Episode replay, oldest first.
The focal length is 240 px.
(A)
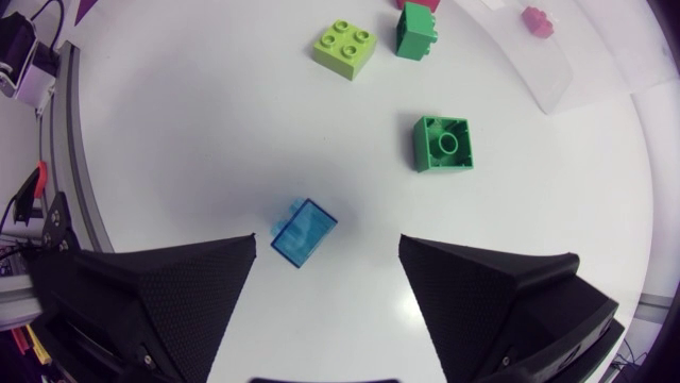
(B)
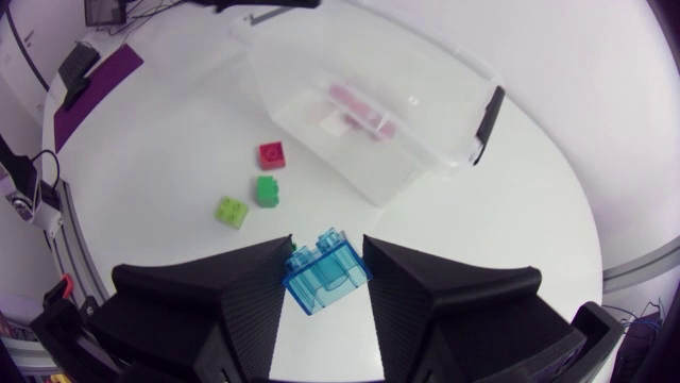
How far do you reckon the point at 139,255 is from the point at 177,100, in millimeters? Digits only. 287
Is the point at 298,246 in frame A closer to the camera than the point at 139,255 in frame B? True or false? true
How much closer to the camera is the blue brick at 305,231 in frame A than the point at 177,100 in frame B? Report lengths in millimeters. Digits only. 260
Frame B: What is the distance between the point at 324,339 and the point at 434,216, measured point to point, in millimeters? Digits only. 223
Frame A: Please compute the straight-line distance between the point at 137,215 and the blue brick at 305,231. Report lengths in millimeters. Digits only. 145
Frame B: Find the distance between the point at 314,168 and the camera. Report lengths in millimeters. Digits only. 338
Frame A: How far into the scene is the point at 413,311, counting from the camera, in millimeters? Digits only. 140
